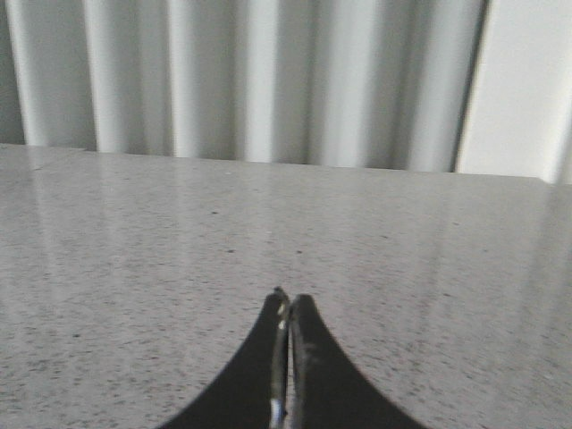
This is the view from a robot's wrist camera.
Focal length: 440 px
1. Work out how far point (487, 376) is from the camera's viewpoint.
approx. 25 centimetres
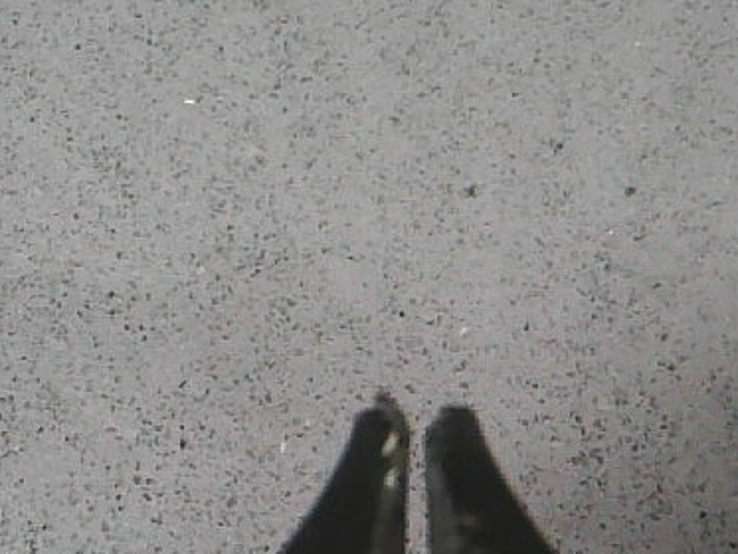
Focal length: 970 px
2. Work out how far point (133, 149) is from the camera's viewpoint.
approx. 39 centimetres
